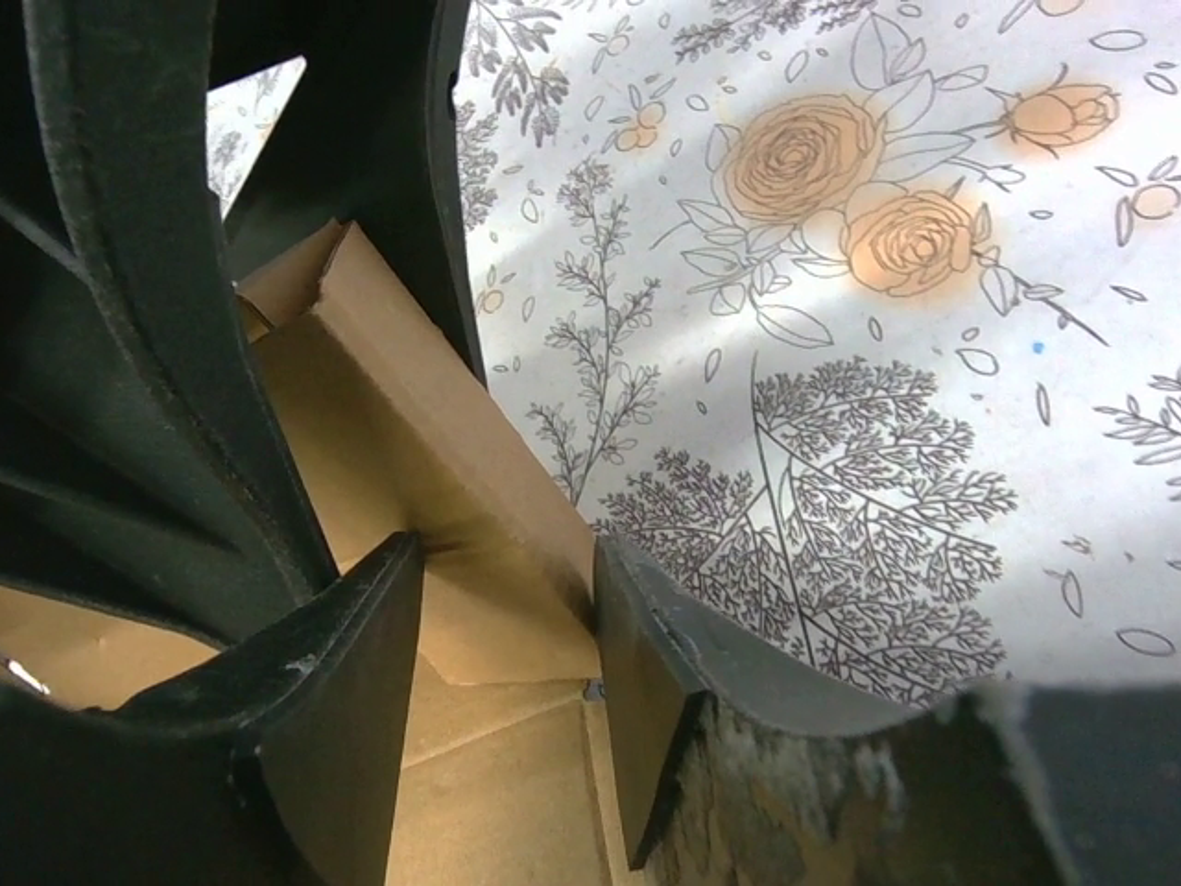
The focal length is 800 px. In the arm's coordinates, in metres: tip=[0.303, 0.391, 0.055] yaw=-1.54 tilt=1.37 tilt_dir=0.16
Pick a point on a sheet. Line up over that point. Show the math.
Sheet: at (440, 443)
Spot straight below the gripper: (505, 550)
Offset right in the image ≈ 0.000 m
Offset up in the image ≈ 0.013 m
Image right, in the arm's axes = (cos(yaw), sin(yaw)) = (cos(-1.54), sin(-1.54)) = (0.031, -1.000)
Image up, in the arm's axes = (-sin(yaw), cos(yaw)) = (1.000, 0.031)
Move = offset right · image right + offset up · image up = 0.000 · (0.031, -1.000) + 0.013 · (1.000, 0.031) = (0.013, 0.000) m
New position = tip + move = (0.303, 0.391) + (0.013, 0.000) = (0.316, 0.391) m
Distance to move = √(0.013² + 0.000²) = 0.013 m
Lined up before the move (within 0.02 m)? 0.013 < 0.02, so yes
